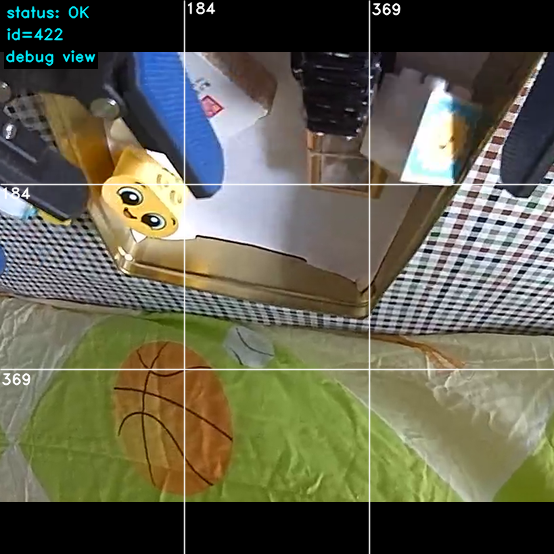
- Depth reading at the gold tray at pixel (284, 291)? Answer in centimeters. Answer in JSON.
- {"answer_cm": 30.9}
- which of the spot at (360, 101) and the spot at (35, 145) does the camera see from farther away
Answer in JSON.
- {"answer": "spot at (360, 101)"}
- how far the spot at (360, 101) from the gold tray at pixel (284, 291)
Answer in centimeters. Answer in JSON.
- {"answer_cm": 18.8}
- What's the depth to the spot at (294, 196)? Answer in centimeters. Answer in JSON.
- {"answer_cm": 26.3}
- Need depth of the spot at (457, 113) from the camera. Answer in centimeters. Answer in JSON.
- {"answer_cm": 14.0}
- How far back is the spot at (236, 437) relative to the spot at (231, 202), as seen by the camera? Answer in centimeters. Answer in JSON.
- {"answer_cm": 9.7}
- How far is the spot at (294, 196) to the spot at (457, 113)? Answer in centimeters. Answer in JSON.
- {"answer_cm": 13.6}
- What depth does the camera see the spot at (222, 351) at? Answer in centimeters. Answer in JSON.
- {"answer_cm": 43.9}
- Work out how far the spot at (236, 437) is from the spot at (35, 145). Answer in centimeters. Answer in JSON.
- {"answer_cm": 33.6}
